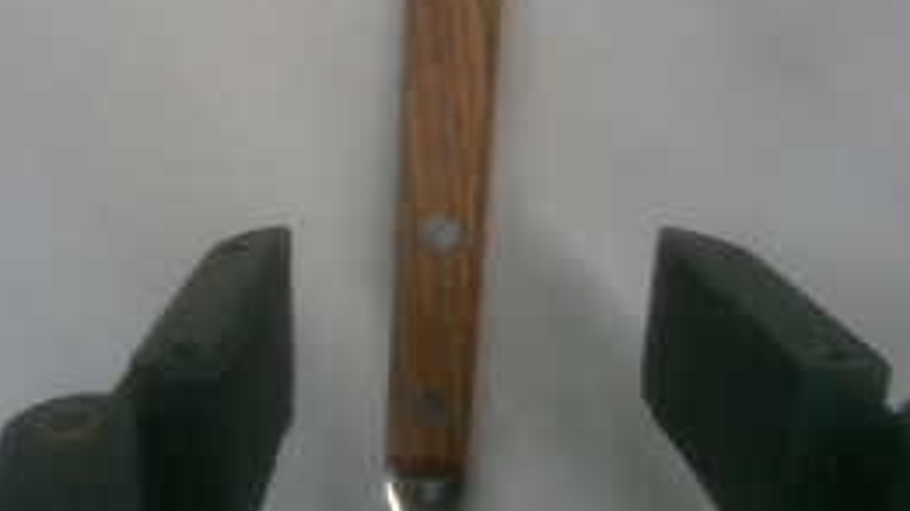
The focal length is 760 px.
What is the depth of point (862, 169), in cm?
12.6
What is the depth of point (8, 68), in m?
0.144
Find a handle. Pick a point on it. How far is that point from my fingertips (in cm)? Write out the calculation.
Where the fingertips would meet: at (461, 275), depth ≈ 11.2 cm
Handle: at (449, 162), depth ≈ 12.2 cm
Forward = object depth − fingertip depth = 12.2 − 11.2 = 1.0 cm
Right of the fingertips ≈ -0.1 cm
Down from the fingertips ≈ -1.7 cm
Total distance = √(forward² + right² + down²) = √(1.0² + (-0.1)² + (-1.7)²) = 2.0 cm
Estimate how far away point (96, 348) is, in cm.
13.9
